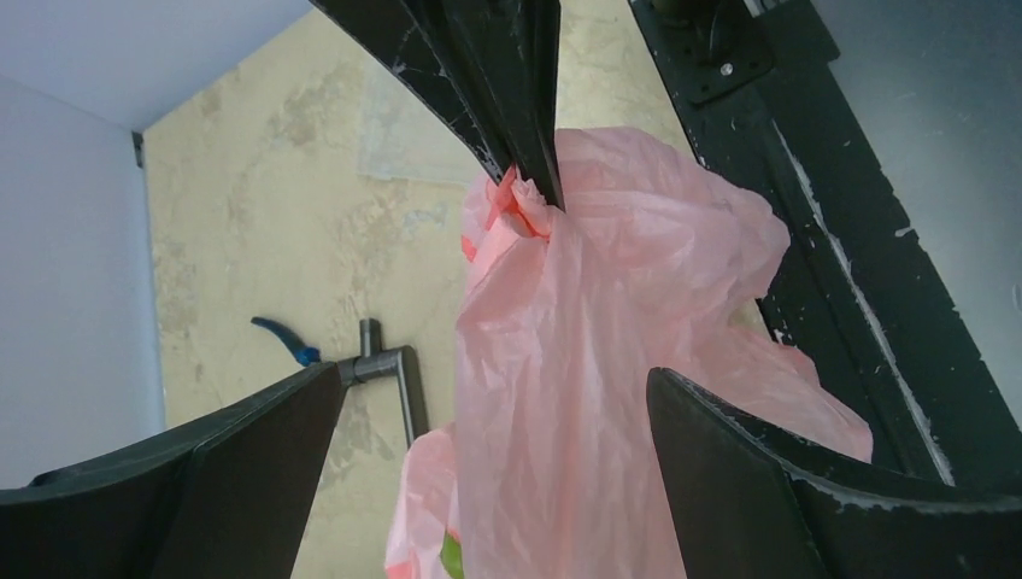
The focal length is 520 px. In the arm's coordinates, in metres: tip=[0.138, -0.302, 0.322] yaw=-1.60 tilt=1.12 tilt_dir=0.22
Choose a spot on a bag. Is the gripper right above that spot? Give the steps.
Bag: pixel (611, 282)
Going straight down, the gripper lands at: (491, 378)
Gap right in the picture ≈ 0.030 m
Gap up in the picture ≈ 0.030 m
Picture right, in the arm's axes = (cos(yaw), sin(yaw)) = (cos(-1.60), sin(-1.60)) = (-0.029, -1.000)
Picture up, in the arm's axes = (-sin(yaw), cos(yaw)) = (1.000, -0.029)
Move = gap right · picture right + gap up · picture up = 0.030 · (-0.029, -1.000) + 0.030 · (1.000, -0.029) = (0.029, -0.031) m
Goal = tip + move = (0.138, -0.302) + (0.029, -0.031) = (0.167, -0.333) m
Length of the move = √(0.029² + (-0.031)²) = 0.042 m
Lined up (within 0.02 m)? 0.042 ≥ 0.02, so no
